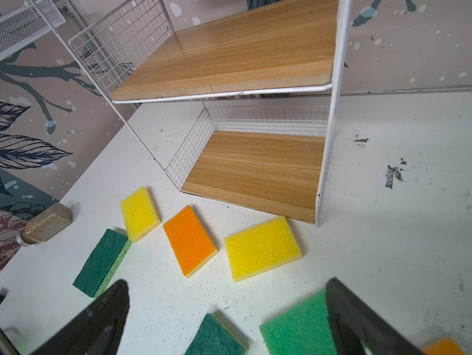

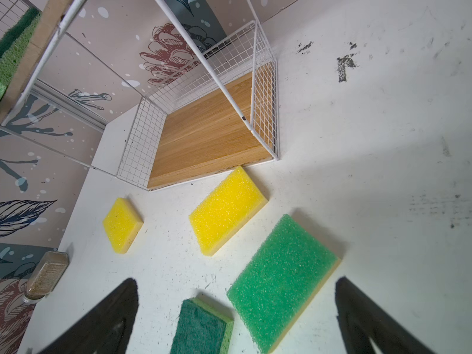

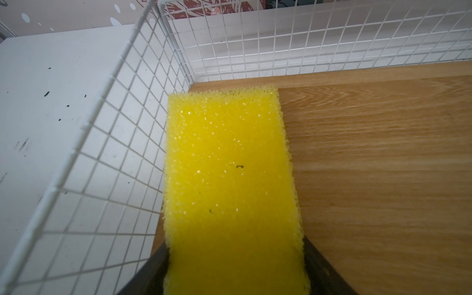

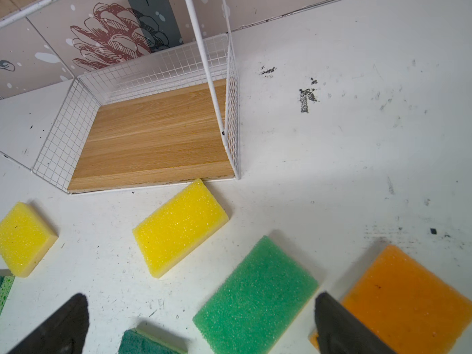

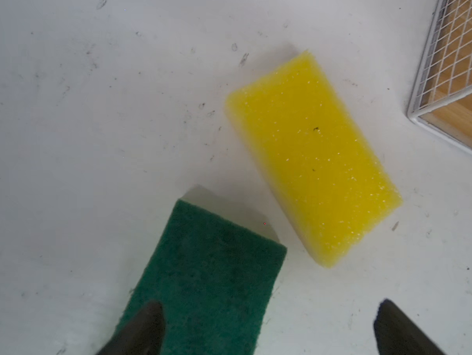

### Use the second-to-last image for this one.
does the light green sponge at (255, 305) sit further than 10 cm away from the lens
yes

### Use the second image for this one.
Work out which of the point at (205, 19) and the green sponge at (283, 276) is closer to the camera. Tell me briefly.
The green sponge at (283, 276) is the nearer one.

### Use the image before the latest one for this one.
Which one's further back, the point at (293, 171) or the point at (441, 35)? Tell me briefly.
The point at (441, 35) lies farther out.

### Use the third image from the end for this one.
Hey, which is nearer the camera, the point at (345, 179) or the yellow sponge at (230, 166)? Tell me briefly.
Closer: the yellow sponge at (230, 166)

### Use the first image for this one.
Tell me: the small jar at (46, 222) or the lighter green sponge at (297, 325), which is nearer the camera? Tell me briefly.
I'd say the lighter green sponge.

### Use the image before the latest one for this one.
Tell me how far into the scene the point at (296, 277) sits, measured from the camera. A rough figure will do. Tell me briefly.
Roughly 24 cm from the viewpoint.

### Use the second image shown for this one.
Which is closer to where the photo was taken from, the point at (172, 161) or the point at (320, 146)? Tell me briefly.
The point at (320, 146) is nearer.

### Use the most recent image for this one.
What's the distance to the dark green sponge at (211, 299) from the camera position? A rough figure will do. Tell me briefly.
That's 15 cm.

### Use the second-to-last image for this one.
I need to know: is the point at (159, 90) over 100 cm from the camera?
no

